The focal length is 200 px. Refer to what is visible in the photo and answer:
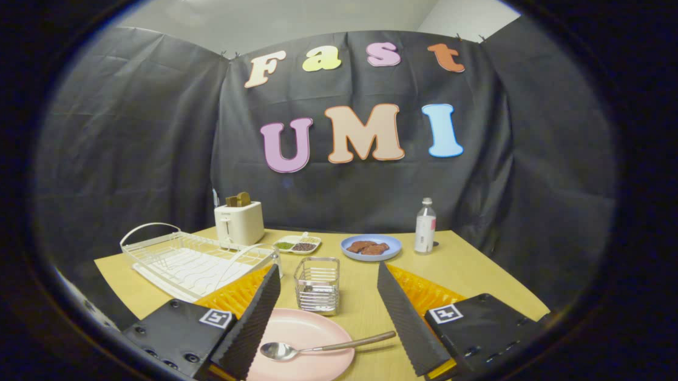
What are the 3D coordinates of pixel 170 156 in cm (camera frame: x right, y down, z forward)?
(-90.3, -21.1, 76.9)

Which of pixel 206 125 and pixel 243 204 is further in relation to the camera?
pixel 206 125

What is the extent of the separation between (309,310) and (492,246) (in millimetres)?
900

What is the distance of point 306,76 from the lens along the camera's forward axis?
0.967 metres

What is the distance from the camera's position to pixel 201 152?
968 millimetres

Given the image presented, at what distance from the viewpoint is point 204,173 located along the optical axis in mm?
995

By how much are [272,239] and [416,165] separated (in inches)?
28.08

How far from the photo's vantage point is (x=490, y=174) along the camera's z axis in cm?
72.0

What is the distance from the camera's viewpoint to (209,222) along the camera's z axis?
1.004m

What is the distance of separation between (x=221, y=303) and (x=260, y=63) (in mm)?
1529

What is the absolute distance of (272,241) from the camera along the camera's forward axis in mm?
711

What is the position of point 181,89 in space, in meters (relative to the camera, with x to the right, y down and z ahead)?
(-0.949, -0.715, 0.756)

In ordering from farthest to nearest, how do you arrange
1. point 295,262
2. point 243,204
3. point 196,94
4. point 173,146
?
point 196,94 > point 173,146 > point 243,204 > point 295,262

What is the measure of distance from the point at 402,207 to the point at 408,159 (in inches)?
9.92

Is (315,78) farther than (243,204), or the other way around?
(315,78)

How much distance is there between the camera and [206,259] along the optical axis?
1.504 feet

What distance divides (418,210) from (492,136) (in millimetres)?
565

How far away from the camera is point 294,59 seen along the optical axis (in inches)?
38.71

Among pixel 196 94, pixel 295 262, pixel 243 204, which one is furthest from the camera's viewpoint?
pixel 196 94

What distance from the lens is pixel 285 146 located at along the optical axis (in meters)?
1.009

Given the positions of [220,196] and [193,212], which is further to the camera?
[220,196]

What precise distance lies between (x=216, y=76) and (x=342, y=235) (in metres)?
1.471

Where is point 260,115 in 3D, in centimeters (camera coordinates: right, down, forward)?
(-46.4, -51.7, 104.5)
